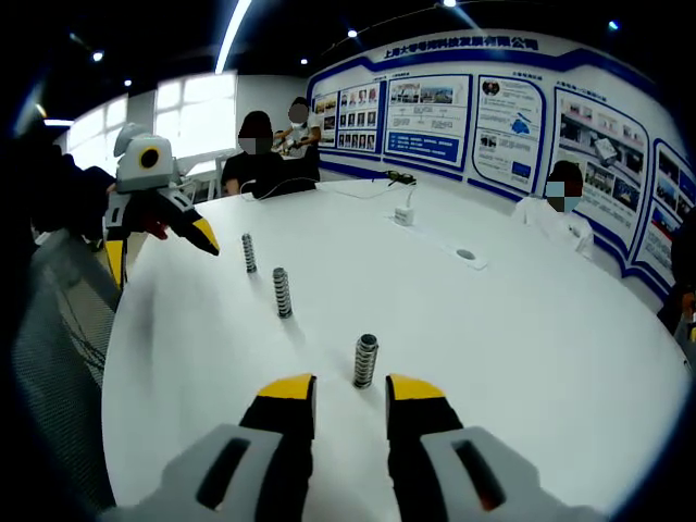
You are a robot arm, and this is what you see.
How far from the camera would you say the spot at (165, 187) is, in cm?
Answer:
The spot at (165, 187) has a depth from the camera of 20 cm.
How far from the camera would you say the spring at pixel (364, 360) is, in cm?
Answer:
The spring at pixel (364, 360) has a depth from the camera of 15 cm.
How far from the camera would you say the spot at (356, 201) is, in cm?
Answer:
The spot at (356, 201) has a depth from the camera of 65 cm.
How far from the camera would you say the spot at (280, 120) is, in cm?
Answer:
The spot at (280, 120) has a depth from the camera of 385 cm.
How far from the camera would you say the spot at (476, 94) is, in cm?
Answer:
The spot at (476, 94) has a depth from the camera of 143 cm.
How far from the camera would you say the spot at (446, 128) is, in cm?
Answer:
The spot at (446, 128) has a depth from the camera of 187 cm.
